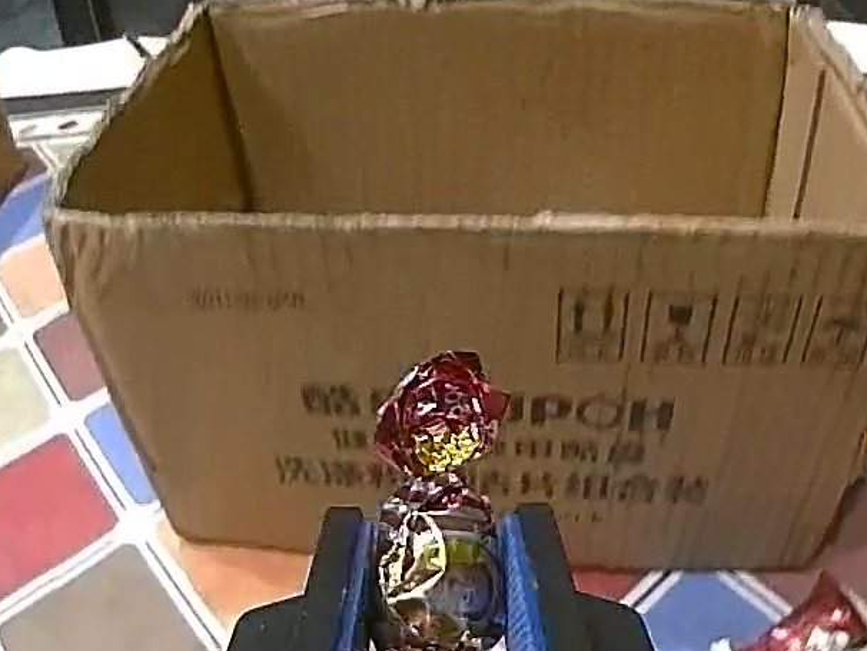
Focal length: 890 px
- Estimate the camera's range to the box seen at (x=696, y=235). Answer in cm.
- In camera coordinates, the box seen at (x=696, y=235) has a depth of 19 centimetres.
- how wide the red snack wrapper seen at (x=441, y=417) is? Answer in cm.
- The estimated width of the red snack wrapper seen at (x=441, y=417) is 2 centimetres.
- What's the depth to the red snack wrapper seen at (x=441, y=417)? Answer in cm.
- From where the picture was taken, the red snack wrapper seen at (x=441, y=417) is about 12 centimetres away.
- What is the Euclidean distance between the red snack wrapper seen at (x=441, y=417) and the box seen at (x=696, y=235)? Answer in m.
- The segment joining the red snack wrapper seen at (x=441, y=417) and the box seen at (x=696, y=235) has a length of 0.09 metres.
